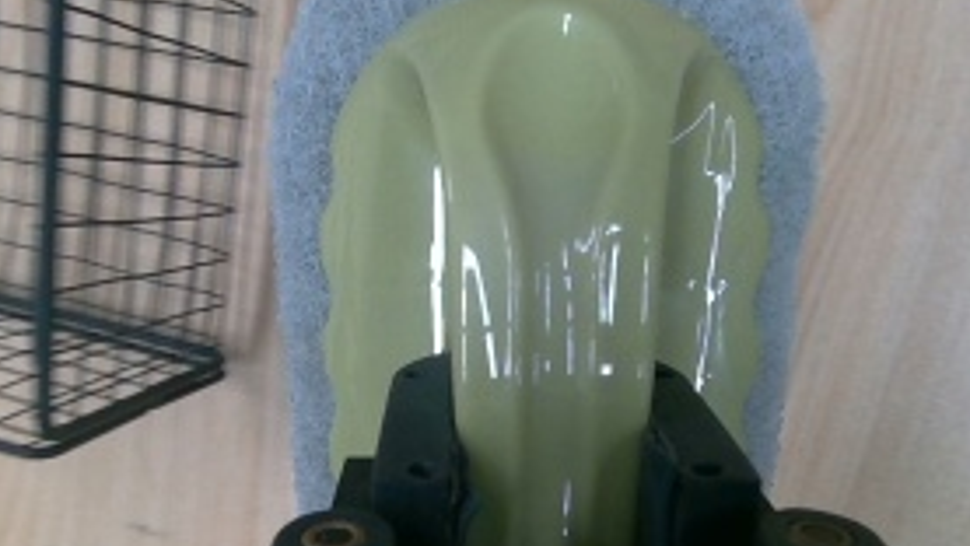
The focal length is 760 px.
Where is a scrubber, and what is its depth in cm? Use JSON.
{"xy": [551, 110], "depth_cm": 7.7}
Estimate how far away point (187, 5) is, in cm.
20.9
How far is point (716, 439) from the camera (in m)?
0.08
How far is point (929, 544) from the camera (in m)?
0.20
